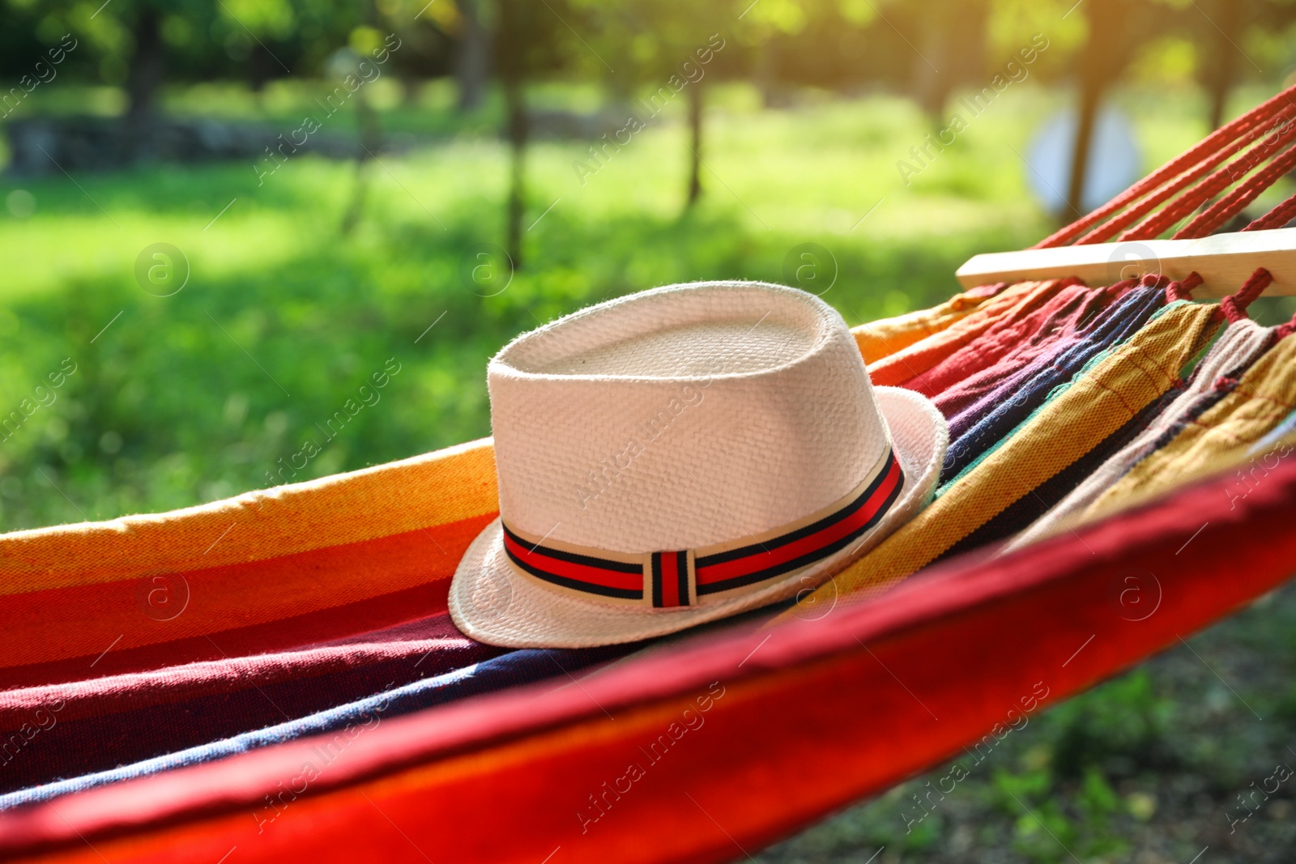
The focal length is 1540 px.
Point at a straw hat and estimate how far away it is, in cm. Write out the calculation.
Position in the image: (684, 466)
Endpoints: (454, 578), (920, 395)
Size in pixels = sqrt((920 - 454)**2 + (578 - 395)**2) = 501 px
True size ~ 25.5 cm
Depth = focal length * true size / size in pixels = 1540 * 25.5 / 501 = 78.4 cm
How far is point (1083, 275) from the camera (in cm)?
96.5
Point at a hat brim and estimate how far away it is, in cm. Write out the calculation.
Position in the image: (612, 624)
Endpoints: (464, 632), (939, 469)
Size in pixels = sqrt((939 - 464)**2 + (632 - 469)**2) = 502 px
True size ~ 26.7 cm
Depth = focal length * true size / size in pixels = 1540 * 26.7 / 502 = 81.9 cm
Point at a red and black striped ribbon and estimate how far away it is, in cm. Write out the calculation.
Position in the image: (705, 563)
Endpoints: (518, 568), (888, 509)
Size in pixels = sqrt((888 - 518)**2 + (568 - 509)**2) = 375 px
True size ~ 18.8 cm
Depth = focal length * true size / size in pixels = 1540 * 18.8 / 375 = 77.2 cm
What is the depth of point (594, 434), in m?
0.780
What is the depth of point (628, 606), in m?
0.786
